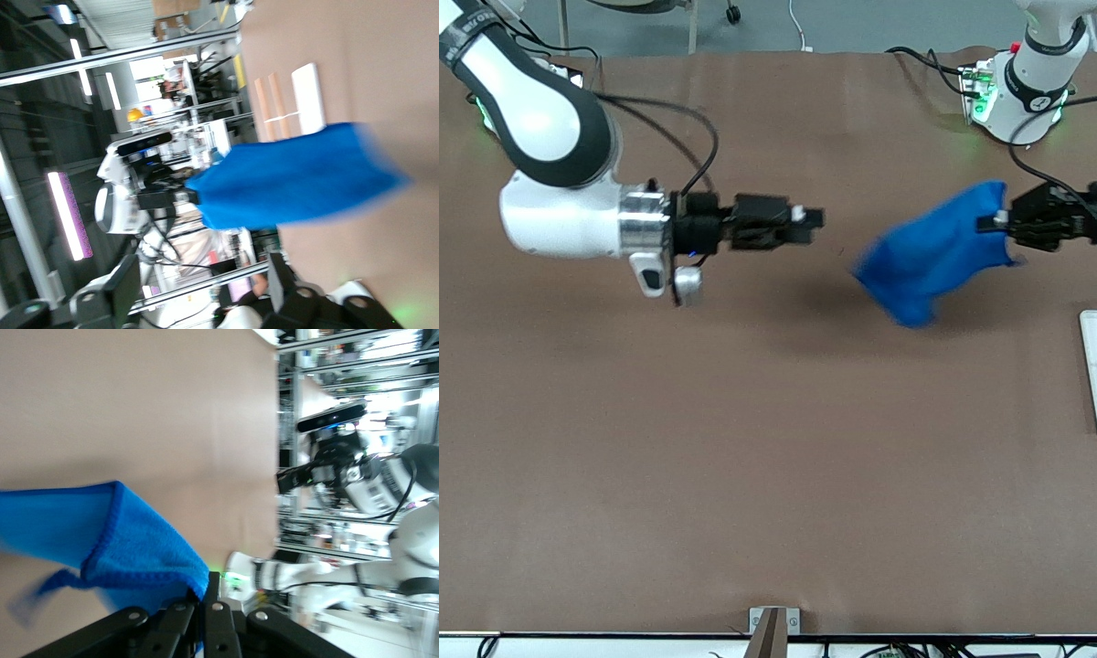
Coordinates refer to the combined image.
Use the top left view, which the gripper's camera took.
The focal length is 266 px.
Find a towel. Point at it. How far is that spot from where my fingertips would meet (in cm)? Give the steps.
Where the fingertips would meet: pixel (203, 262), depth ≈ 16.4 cm
Towel: pixel (294, 181), depth ≈ 27.6 cm
Forward = object depth − fingertip depth = 27.6 − 16.4 = 11.2 cm
Right of the fingertips ≈ 8.7 cm
Down from the fingertips ≈ -4.3 cm
Total distance = √(forward² + right² + down²) = √(11.2² + 8.7² + (-4.3)²) = 14.8 cm
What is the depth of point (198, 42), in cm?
118.9
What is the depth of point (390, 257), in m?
0.59
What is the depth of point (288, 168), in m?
0.28
